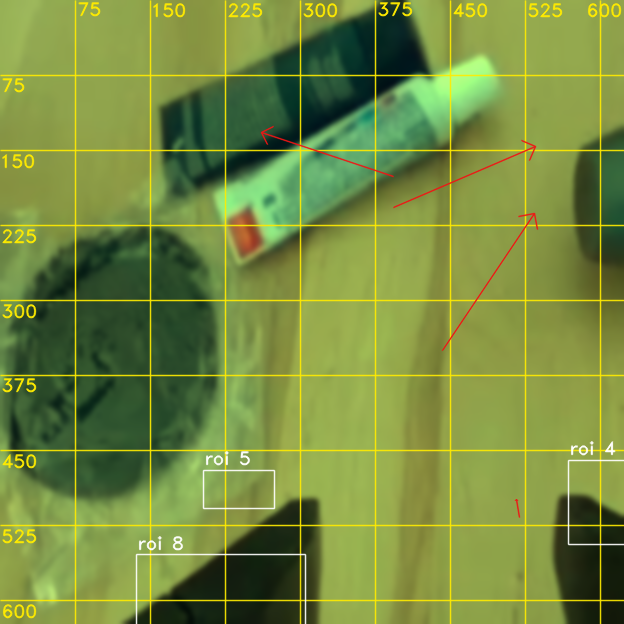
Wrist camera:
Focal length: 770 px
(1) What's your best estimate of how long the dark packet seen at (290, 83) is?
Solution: 100 millimeters
